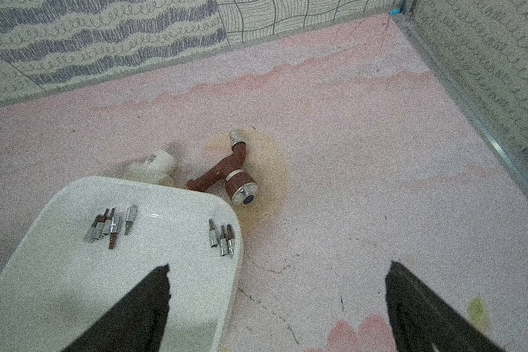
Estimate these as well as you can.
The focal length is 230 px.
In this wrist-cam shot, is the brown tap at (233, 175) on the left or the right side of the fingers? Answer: left
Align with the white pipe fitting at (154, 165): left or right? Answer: left
